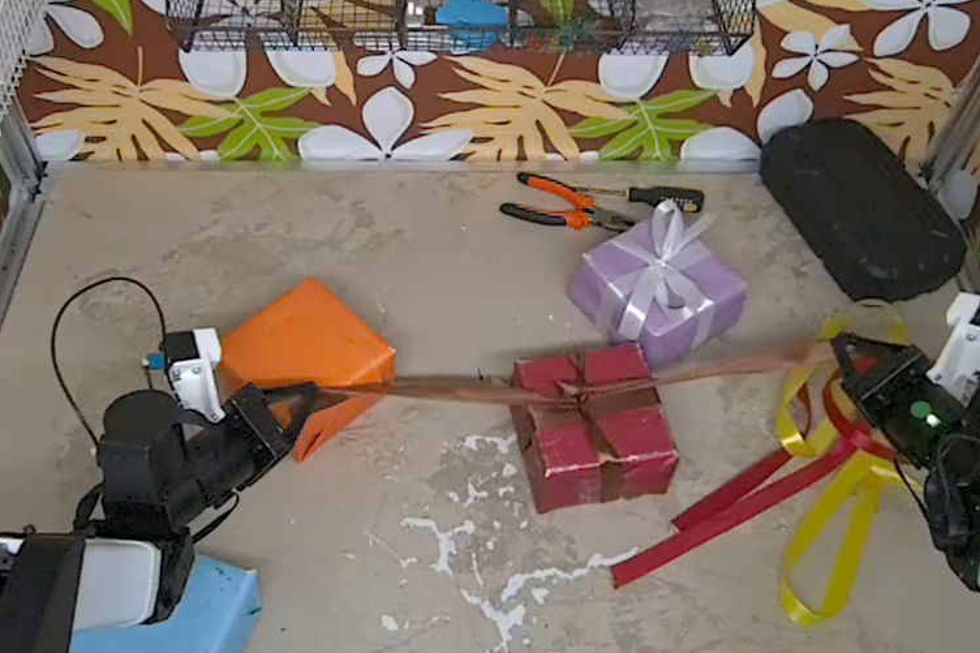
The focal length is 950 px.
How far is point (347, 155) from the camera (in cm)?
127.0
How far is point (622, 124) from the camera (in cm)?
123.0
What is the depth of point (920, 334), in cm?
106.2
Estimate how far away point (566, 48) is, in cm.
95.4
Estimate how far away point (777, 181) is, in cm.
118.7
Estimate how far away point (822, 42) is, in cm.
113.1
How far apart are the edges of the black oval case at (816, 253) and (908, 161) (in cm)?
17.5
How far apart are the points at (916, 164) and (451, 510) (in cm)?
79.6
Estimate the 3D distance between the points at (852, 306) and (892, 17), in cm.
33.7
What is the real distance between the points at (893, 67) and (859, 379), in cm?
53.9
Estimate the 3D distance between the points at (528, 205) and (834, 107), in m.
0.408
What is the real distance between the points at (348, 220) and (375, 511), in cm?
38.6
